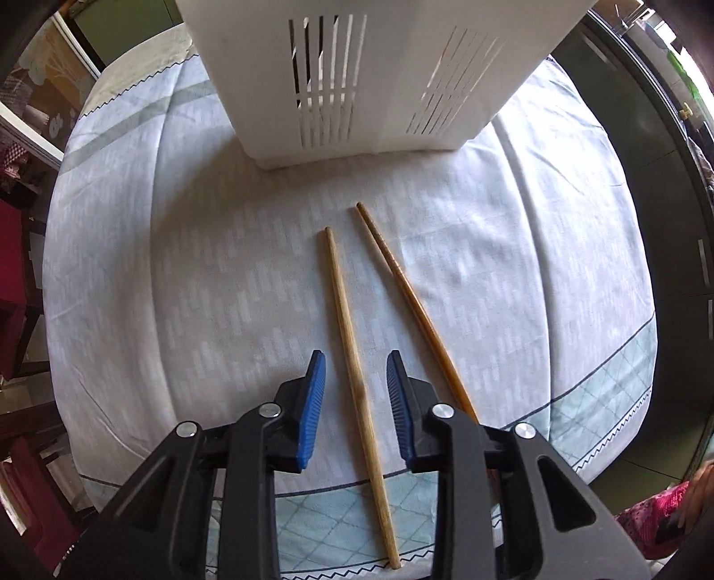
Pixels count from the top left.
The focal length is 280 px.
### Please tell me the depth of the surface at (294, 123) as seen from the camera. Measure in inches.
That's 4.1 in.

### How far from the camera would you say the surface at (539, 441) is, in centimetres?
About 5.7 cm from the camera.

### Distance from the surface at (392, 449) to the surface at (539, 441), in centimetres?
roughly 9.5 cm

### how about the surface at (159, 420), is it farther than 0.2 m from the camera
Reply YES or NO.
NO

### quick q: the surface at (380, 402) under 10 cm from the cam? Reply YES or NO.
NO

